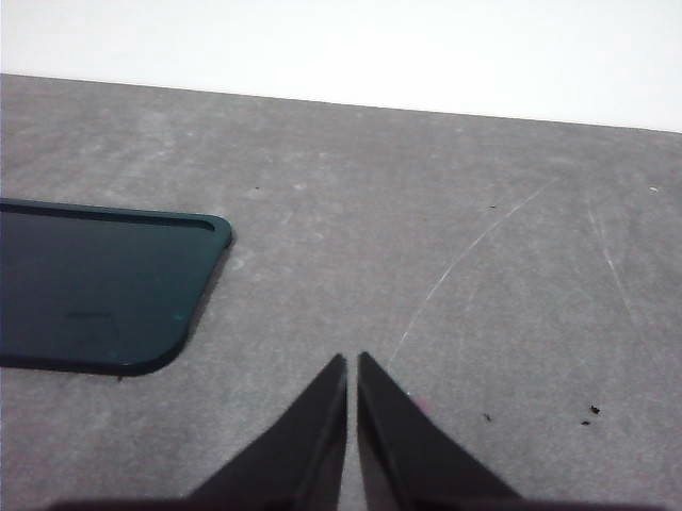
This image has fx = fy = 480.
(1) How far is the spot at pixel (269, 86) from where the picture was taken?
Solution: 67.6 centimeters
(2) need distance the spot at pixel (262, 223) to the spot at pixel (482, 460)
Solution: 25.1 centimeters
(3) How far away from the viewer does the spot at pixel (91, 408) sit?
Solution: 23.9 centimeters
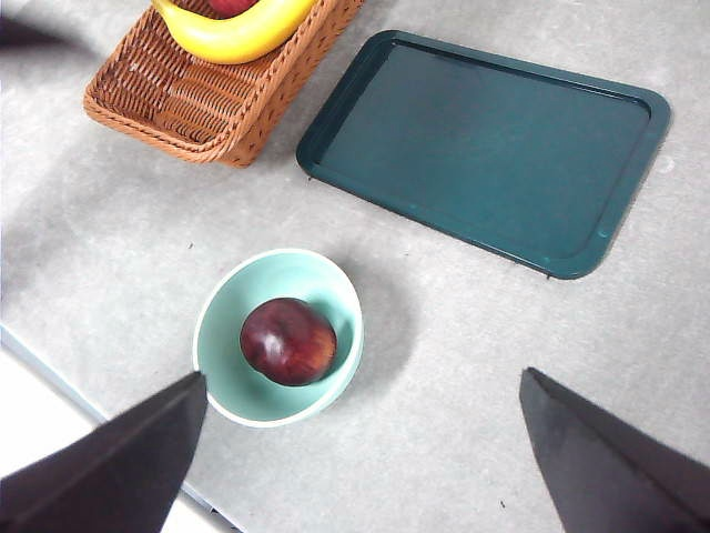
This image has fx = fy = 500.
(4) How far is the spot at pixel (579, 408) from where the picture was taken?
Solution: 9.9 centimeters
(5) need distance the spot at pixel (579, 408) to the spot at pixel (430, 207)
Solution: 30.4 centimeters
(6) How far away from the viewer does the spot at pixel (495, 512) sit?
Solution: 30.4 centimeters
